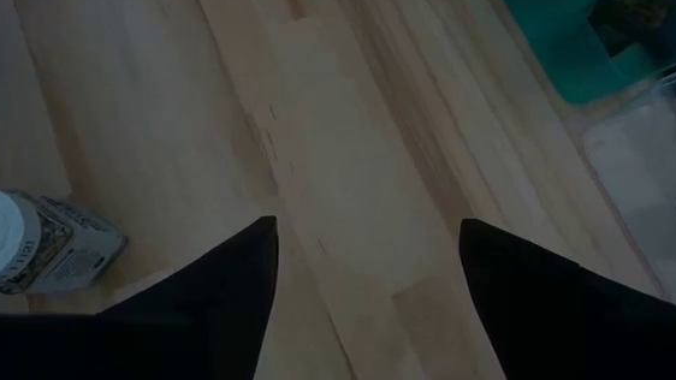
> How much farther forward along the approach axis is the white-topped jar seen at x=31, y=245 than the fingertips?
Roughly 2.5 in
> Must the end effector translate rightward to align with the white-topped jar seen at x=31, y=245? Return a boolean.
False
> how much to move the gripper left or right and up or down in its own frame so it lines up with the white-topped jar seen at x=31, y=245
Left: 6.1 in, down: 1.8 in
